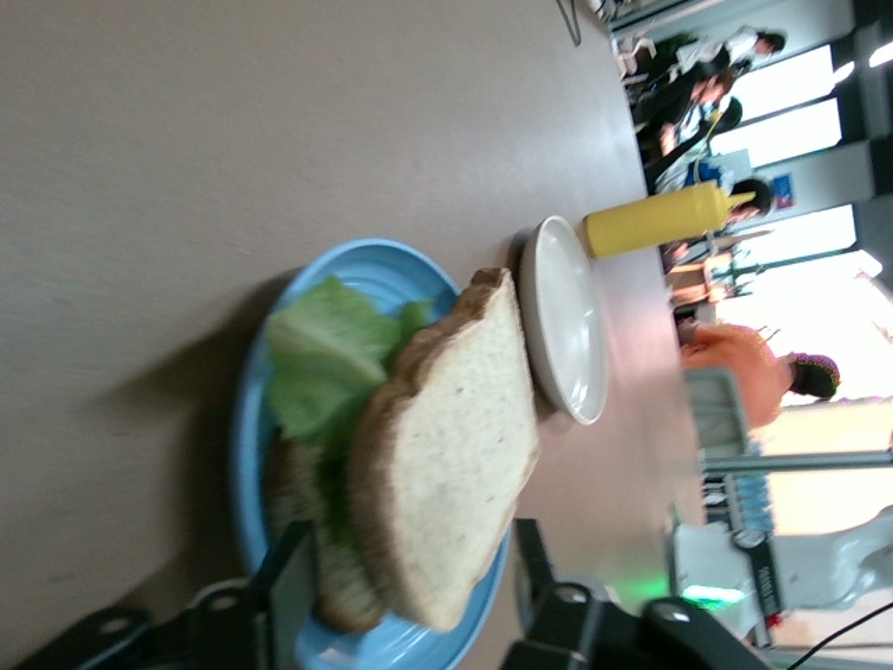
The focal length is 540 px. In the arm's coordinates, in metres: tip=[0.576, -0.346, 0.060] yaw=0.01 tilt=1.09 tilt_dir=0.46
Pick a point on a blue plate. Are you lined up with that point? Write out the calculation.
Blue plate: at (383, 268)
Going straight down, the gripper lands at: (372, 544)
Gap right in the picture ≈ 0.051 m
Gap up in the picture ≈ 0.126 m
Picture right, in the arm's axes = (cos(yaw), sin(yaw)) = (cos(0.01), sin(0.01)) = (1.000, 0.010)
Picture up, in the arm's axes = (-sin(yaw), cos(yaw)) = (-0.010, 1.000)
Move = gap right * picture right + gap up * picture up = 0.051 * (1.000, 0.010) + 0.126 * (-0.010, 1.000) = (0.050, 0.127) m
Goal = tip + move = (0.576, -0.346) + (0.050, 0.127) = (0.626, -0.219) m
Length of the move = sqrt(0.050^2 + 0.127^2) = 0.136 m
Lined up (within 0.02 m)? 0.136 >= 0.02, so no
